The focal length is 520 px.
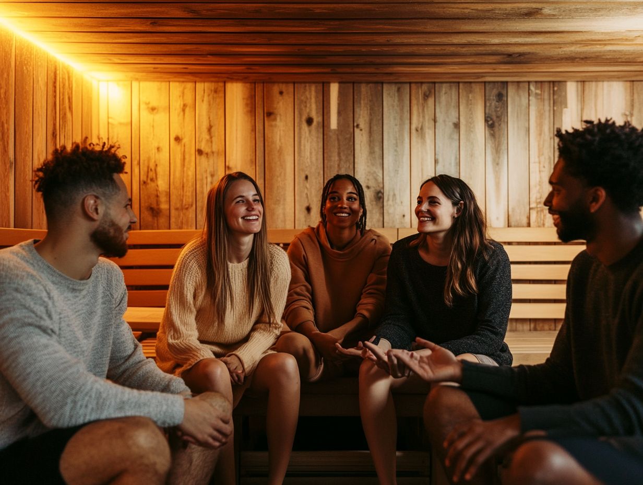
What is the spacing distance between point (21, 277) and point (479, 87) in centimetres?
300

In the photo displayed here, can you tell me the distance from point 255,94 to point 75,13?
4.07 ft

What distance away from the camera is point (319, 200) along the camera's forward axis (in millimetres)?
3416

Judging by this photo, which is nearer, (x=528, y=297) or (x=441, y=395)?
(x=441, y=395)

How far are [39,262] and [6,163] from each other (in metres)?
1.48

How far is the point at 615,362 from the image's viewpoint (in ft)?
4.09

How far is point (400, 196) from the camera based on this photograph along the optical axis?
341cm

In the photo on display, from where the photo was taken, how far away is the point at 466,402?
4.45 feet

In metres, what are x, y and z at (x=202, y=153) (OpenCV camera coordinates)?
(-0.78, -0.58, 3.41)

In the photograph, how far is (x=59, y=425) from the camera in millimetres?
1146

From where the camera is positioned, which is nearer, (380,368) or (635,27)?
(380,368)

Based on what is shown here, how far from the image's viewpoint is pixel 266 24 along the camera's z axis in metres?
2.48

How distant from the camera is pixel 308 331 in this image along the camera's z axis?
88.7 inches

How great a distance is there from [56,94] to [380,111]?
194 centimetres

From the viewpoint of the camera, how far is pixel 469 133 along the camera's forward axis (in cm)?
340

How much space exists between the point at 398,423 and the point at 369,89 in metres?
2.05

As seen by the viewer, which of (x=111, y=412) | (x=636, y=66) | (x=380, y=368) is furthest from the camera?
(x=636, y=66)

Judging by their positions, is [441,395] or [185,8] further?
[185,8]

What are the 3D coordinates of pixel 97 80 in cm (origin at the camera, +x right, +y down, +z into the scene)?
(-145, -105, 338)

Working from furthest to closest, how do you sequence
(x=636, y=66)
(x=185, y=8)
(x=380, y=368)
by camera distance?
(x=636, y=66) > (x=185, y=8) > (x=380, y=368)

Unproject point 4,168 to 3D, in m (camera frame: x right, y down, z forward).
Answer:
(-1.50, -0.35, 2.46)

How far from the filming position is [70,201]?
1.38 m

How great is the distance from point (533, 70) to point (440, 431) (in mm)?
2547
